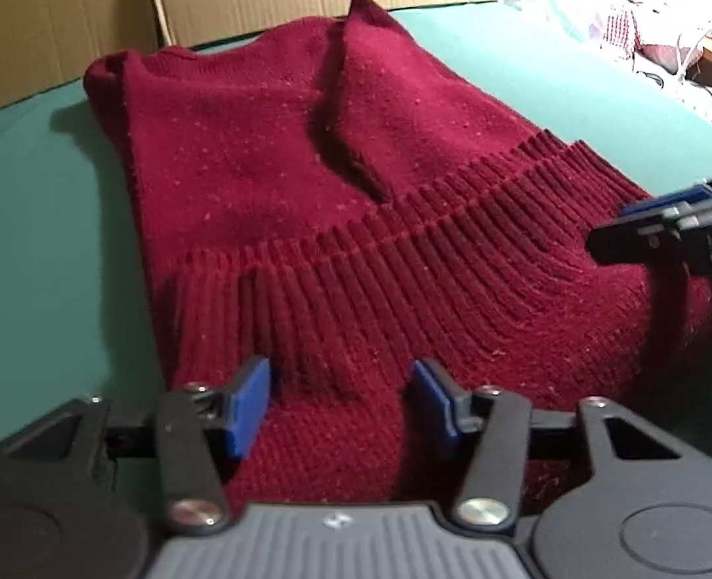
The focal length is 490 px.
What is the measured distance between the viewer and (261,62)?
1.253 feet

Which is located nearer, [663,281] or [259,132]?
[663,281]

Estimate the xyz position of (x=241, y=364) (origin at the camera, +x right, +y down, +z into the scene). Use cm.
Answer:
(-3.3, 2.2, 13.9)

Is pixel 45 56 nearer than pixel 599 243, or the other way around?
pixel 599 243

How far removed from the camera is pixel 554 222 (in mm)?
181

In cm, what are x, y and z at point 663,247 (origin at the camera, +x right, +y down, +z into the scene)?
(11.8, -1.3, 16.1)

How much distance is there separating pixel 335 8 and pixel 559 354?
45.4cm

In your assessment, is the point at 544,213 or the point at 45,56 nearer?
the point at 544,213

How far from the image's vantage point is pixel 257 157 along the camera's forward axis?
0.25 meters

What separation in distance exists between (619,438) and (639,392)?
7.6 centimetres

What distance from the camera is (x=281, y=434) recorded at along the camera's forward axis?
137 mm

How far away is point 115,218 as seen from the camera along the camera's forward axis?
25.1cm

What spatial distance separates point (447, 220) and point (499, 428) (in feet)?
0.35

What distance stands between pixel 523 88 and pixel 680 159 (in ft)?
0.45

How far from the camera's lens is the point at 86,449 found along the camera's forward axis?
0.243 feet

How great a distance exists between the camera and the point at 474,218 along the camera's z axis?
18.3 centimetres

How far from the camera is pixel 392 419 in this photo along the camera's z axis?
0.14m
